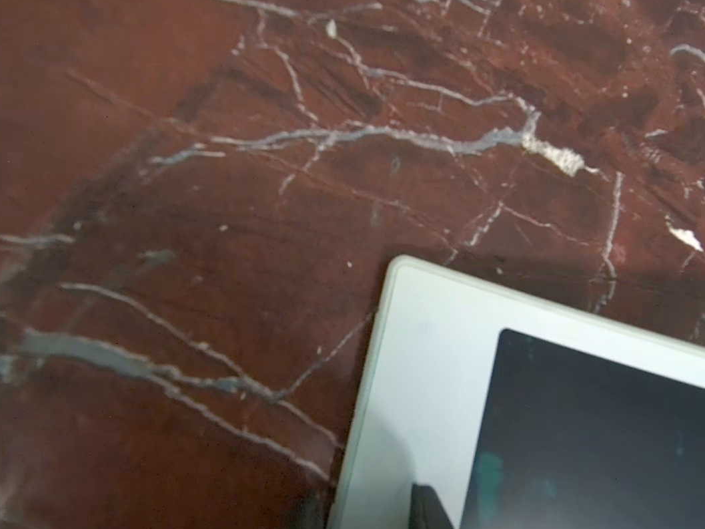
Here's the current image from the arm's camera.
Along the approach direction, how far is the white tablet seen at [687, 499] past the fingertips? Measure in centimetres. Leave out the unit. 1.3
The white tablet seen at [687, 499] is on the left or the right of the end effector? right
